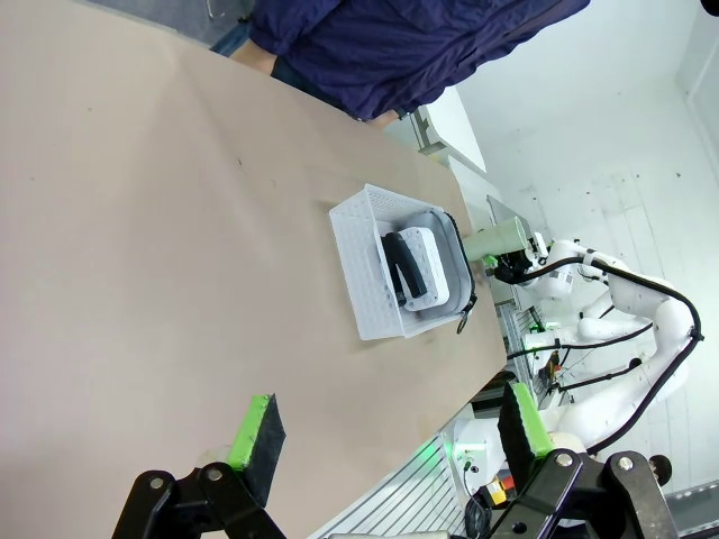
camera distance the spot at <682, 396> minus the spot at <265, 448>:
2266 mm
straight-line distance the basket at <365, 270> to the spot at <265, 448>:
434 mm
farther from viewpoint the spot at <202, 376> vs the basket at <365, 270>:
The basket at <365, 270>
the spot at <518, 261> z distance from camera:
1079 mm
camera range to the spot at <419, 189>:
906 mm
greater camera distance (the spot at <669, 32>, the spot at <598, 173>):
The spot at <598, 173>
the spot at <682, 396> to the spot at <669, 32> dist:
2707 mm
